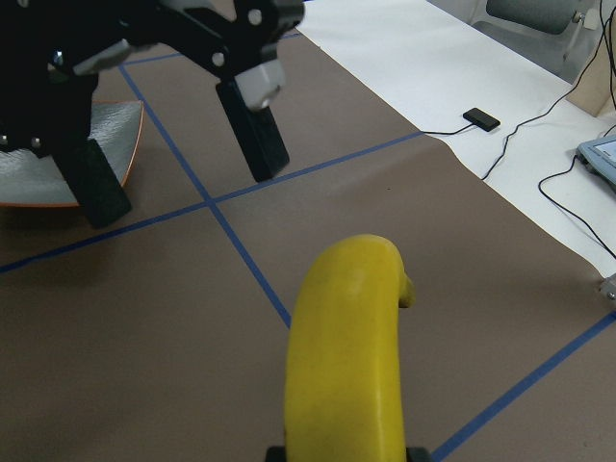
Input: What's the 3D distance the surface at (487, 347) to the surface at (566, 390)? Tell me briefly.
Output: That's roughly 0.088 m.
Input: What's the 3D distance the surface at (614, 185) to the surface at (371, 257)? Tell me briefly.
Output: That's roughly 0.927 m.
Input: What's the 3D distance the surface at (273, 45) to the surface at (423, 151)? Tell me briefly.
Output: That's roughly 0.526 m.
